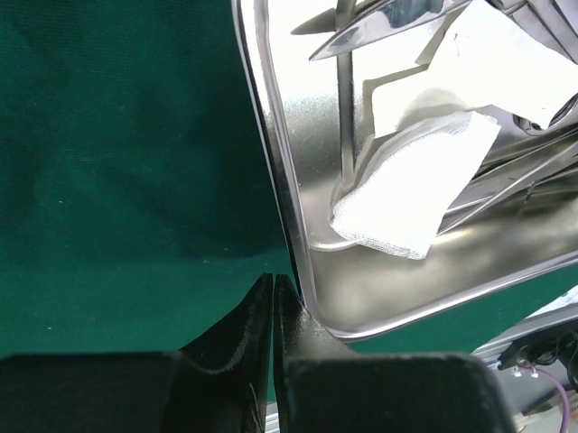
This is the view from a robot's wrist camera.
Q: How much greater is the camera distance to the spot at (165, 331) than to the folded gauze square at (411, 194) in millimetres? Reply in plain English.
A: by 41 mm
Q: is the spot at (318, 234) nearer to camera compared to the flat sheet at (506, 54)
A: No
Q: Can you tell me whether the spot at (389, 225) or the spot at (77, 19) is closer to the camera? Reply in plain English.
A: The spot at (77, 19) is in front.
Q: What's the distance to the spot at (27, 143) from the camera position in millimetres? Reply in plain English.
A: It's roughly 96 mm from the lens.
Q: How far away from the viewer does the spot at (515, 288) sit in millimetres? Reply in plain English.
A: The spot at (515, 288) sits about 285 mm away.
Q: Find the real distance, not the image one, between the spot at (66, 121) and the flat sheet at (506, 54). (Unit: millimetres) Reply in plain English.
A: approx 138 mm
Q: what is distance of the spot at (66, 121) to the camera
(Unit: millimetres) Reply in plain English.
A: Roughly 96 mm.
